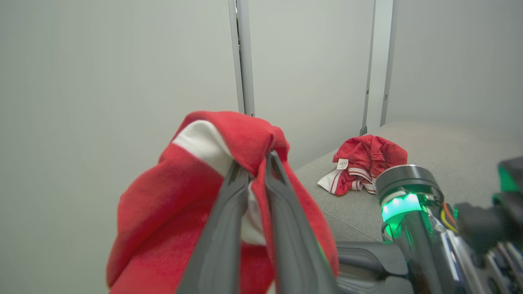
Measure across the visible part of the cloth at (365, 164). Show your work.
True size ≈ 16.1 cm
Endpoints: (343, 194), (385, 139)
Size in pixels = √((385 − 343)² + (194 − 139)²) = 69 px
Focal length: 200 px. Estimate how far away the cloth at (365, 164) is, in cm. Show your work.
Distance = focal length × true size ÷ size in pixels = 200 × 16.1 ÷ 69 = 46.7 cm
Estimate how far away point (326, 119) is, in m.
1.134
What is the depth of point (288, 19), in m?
0.787
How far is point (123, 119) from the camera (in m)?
0.498
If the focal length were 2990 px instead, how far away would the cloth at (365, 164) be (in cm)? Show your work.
Distance = focal length × true size ÷ size in pixels = 2990 × 16.1 ÷ 69 = 697.7 cm
